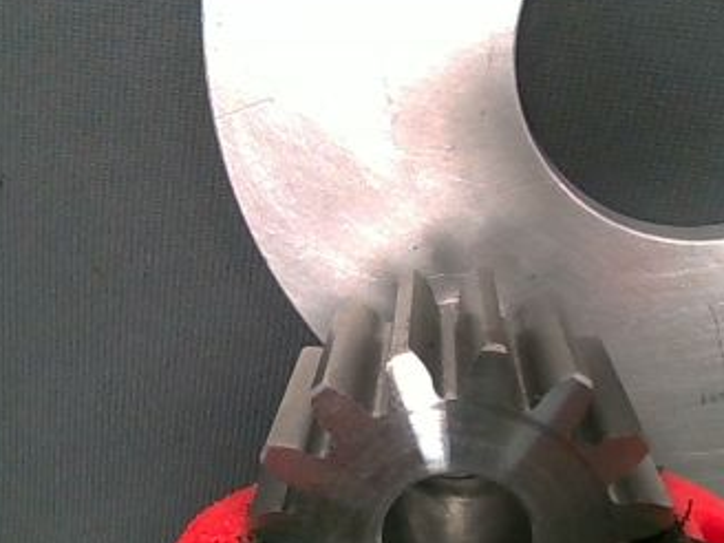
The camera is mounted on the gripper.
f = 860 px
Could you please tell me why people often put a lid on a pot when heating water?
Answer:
A lid traps heat and steam, so the water boils sooner and uses less energy.
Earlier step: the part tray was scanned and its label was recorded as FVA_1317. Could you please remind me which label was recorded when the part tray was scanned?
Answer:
FVA_1317
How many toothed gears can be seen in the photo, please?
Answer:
Just one
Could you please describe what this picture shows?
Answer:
A metal gear with a hole in its centre is seen close up in front of a shiny, flat metal piece with a large round opening, all above a dark textured surface, with bits of red at the bottom edge.
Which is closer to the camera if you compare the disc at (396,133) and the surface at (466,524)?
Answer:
The surface at (466,524)
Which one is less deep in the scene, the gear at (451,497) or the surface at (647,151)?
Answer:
The gear at (451,497)
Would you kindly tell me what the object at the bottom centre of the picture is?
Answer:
It is a metal gear with thick teeth and a round hole in its middle.
